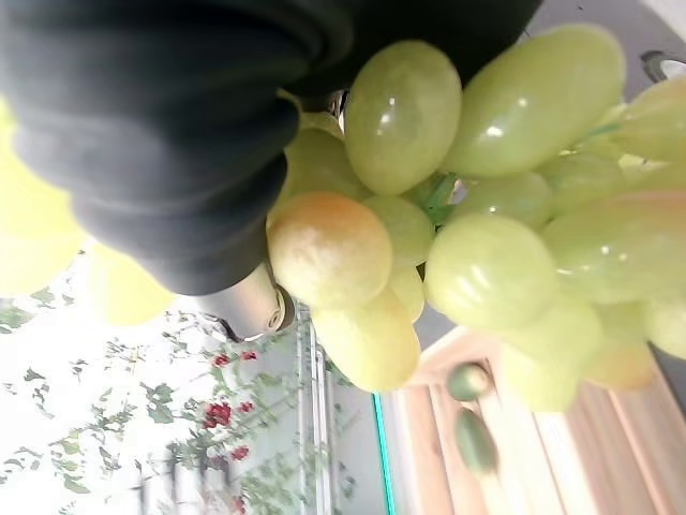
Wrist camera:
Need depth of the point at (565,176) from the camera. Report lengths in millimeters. Roughly 88mm.
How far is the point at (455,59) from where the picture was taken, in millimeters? Roughly 81mm.
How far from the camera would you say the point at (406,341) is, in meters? Roughly 0.095m.
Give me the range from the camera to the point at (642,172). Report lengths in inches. Roughly 3.4in.
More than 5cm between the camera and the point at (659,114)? Yes.
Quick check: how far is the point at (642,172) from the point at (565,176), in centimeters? Roughly 2.0cm.
